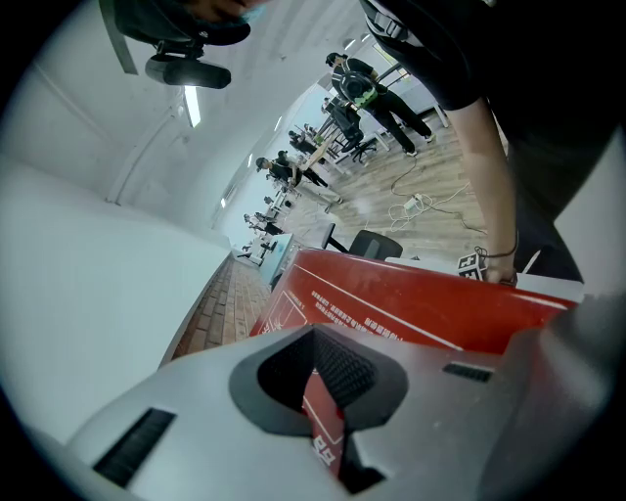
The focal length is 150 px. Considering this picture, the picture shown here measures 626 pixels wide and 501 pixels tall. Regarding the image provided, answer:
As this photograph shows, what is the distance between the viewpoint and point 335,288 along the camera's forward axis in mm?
129

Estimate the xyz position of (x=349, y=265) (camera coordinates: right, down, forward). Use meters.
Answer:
(0.034, 0.013, 0.130)

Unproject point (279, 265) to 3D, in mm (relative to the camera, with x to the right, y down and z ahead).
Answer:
(-474, 216, 2171)

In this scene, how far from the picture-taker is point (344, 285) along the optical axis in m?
0.122

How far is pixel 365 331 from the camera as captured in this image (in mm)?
85

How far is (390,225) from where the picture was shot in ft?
5.447

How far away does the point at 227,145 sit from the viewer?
2.531 m

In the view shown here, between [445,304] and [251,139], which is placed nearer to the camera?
[445,304]

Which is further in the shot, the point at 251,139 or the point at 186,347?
the point at 251,139

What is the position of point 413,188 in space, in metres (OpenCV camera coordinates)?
(1.311, -0.809, 1.603)

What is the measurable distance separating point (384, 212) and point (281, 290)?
6.477 feet

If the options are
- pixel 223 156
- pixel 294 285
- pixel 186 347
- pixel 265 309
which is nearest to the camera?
pixel 294 285

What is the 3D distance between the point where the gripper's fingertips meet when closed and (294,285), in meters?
0.085

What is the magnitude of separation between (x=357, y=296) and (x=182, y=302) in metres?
0.515

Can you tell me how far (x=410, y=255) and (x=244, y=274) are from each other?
6.593 ft

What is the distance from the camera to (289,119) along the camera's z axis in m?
3.263

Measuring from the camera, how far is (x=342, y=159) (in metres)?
3.611

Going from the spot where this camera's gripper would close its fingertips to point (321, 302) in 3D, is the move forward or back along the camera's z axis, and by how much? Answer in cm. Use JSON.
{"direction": "forward", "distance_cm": 2.2}

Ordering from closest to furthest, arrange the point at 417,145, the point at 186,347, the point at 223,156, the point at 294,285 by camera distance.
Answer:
the point at 294,285
the point at 186,347
the point at 417,145
the point at 223,156

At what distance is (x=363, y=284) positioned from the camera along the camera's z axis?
0.353 ft

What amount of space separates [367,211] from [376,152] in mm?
1676

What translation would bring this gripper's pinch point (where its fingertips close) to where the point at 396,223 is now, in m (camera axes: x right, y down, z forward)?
(1.009, -0.383, 1.499)

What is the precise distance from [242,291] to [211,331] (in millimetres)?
735

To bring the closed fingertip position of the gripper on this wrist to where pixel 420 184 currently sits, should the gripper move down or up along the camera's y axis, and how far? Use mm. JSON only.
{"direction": "up", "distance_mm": 903}

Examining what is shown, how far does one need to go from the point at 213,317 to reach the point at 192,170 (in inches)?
121.29

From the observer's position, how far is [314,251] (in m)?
0.194

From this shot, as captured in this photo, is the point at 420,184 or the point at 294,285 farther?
the point at 420,184
